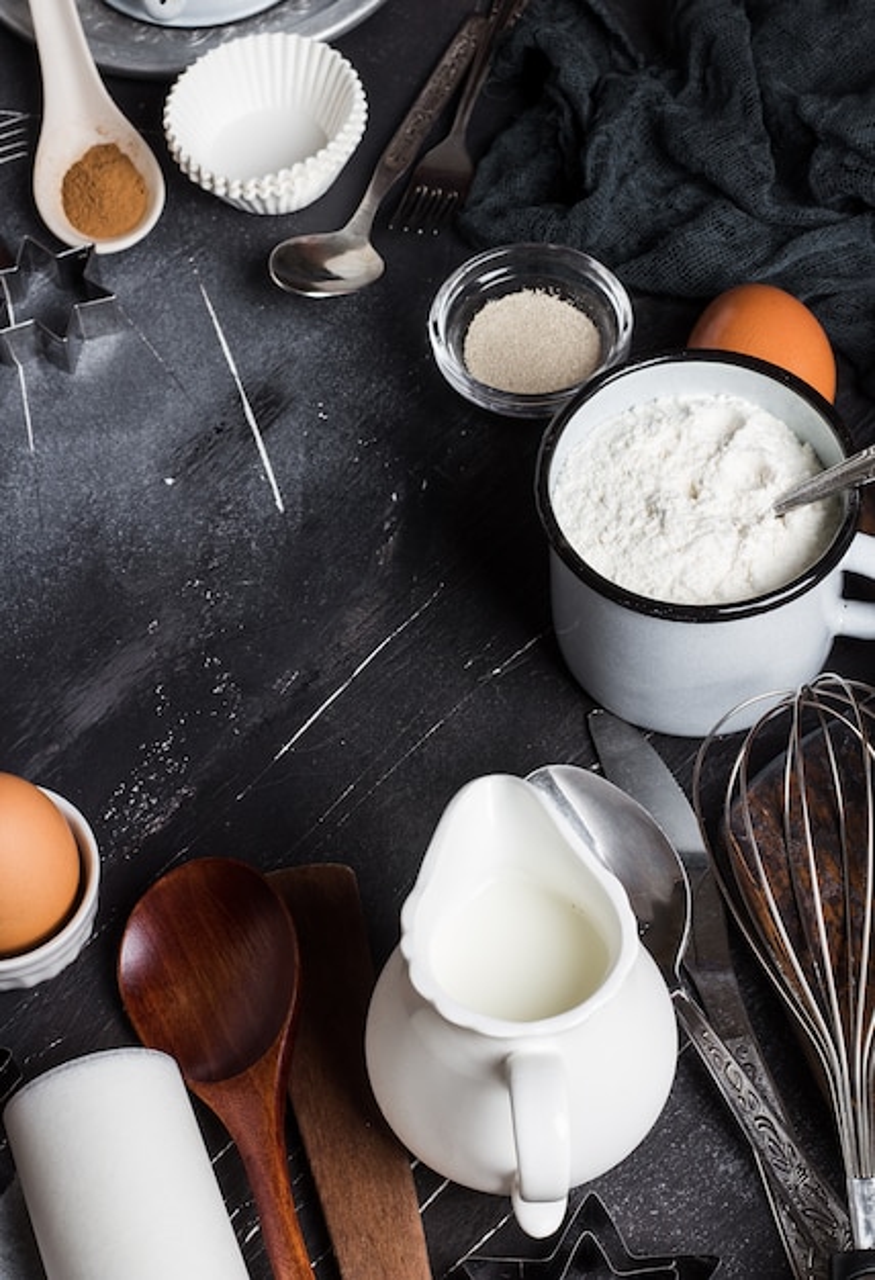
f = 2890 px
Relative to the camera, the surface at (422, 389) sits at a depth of 921 mm.
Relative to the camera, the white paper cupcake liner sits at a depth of 965 mm.
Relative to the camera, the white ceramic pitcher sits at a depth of 736 mm.
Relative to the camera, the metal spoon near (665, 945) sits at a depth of 807 mm.
